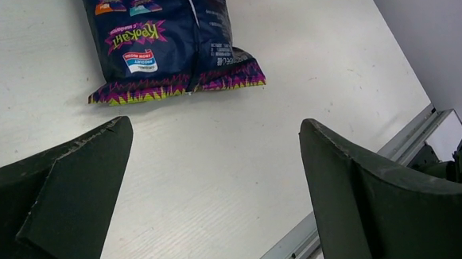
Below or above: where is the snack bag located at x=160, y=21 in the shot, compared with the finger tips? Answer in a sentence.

In the shot, the snack bag located at x=160, y=21 is above the finger tips.

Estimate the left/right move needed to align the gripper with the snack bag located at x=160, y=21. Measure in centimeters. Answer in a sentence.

Taken left-right from the claw, the snack bag located at x=160, y=21 is located 5.8 cm left.

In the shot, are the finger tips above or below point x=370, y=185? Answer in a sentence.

The finger tips appear above point x=370, y=185 in the shot.

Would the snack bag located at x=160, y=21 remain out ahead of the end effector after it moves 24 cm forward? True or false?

False

